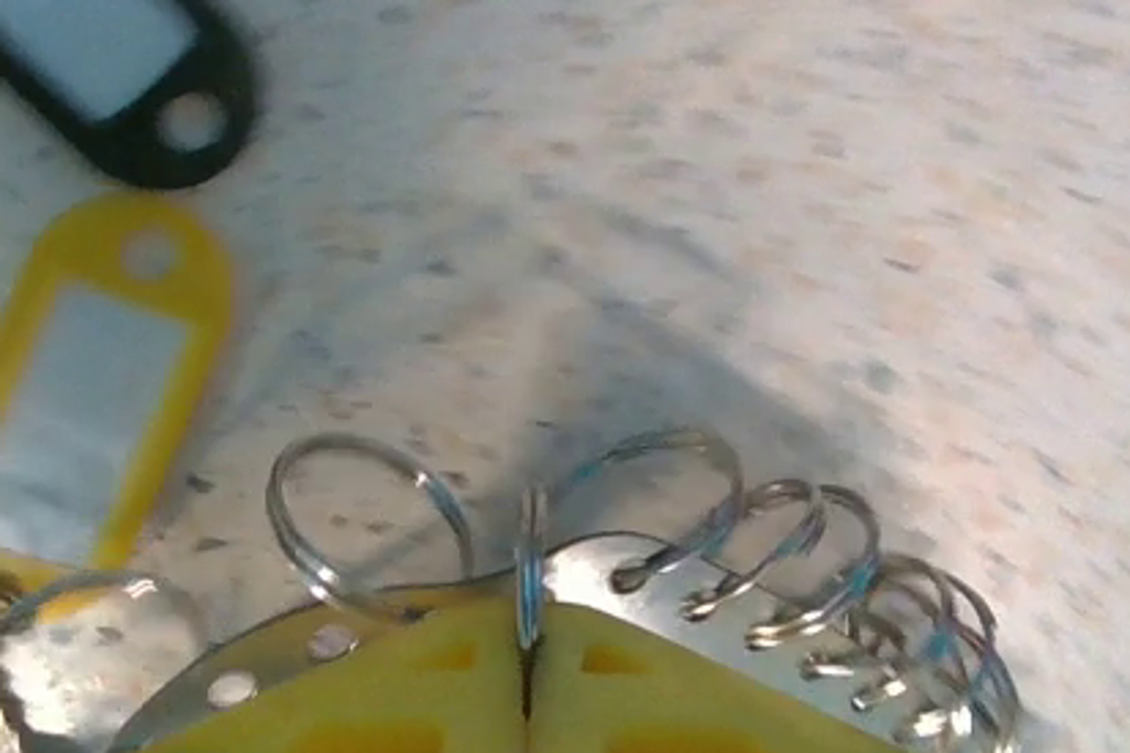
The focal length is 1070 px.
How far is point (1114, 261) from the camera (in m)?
0.166
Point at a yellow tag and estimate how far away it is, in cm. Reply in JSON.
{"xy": [67, 436], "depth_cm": 11.5}
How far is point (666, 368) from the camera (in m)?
0.141
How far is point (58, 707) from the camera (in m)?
0.120
